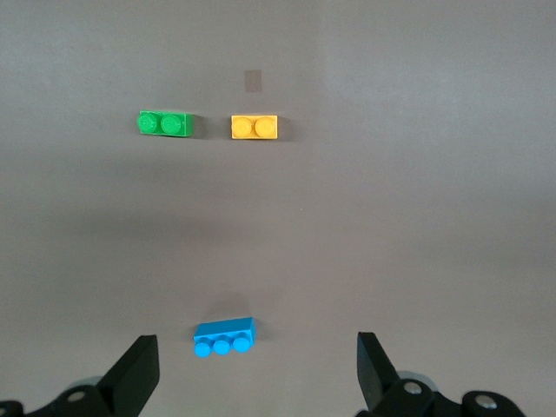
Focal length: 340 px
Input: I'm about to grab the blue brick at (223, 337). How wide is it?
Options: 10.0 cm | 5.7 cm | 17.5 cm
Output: 5.7 cm
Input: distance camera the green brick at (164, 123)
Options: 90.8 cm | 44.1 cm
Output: 44.1 cm
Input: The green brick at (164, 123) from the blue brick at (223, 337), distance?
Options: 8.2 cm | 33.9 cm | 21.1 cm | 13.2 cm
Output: 33.9 cm
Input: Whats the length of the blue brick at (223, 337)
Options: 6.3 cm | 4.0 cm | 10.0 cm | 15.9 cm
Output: 10.0 cm
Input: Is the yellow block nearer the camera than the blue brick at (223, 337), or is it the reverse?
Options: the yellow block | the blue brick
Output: the yellow block
